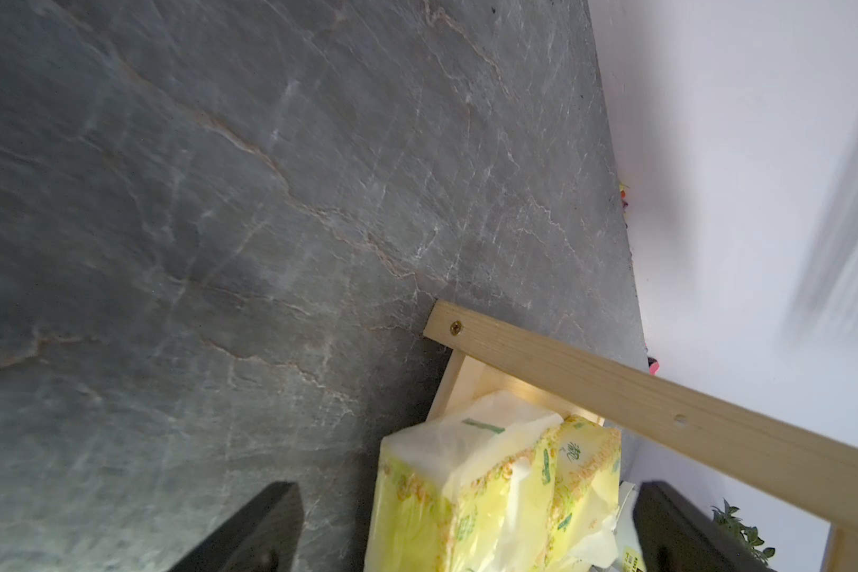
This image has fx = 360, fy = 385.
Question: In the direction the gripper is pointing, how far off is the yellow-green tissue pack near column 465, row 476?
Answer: 2.7 centimetres

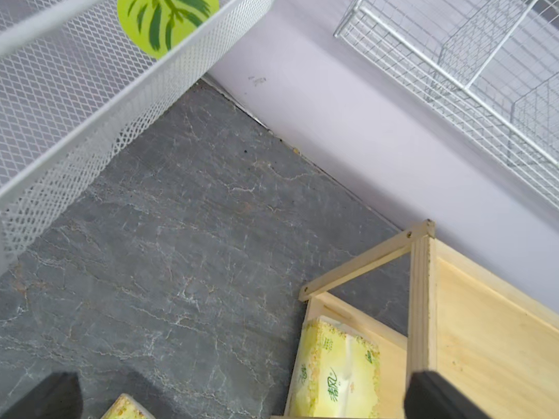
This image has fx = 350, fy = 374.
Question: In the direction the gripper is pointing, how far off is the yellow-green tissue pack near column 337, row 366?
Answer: 21.4 centimetres

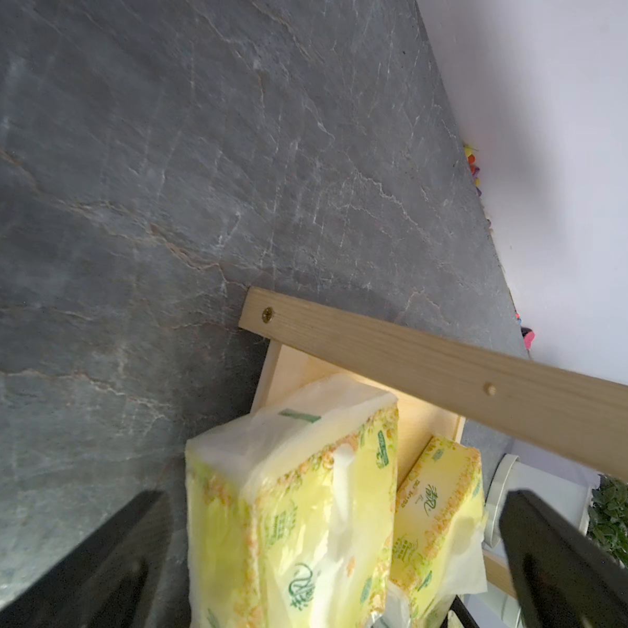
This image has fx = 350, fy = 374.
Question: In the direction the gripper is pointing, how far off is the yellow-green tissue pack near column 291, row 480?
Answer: 2.0 centimetres

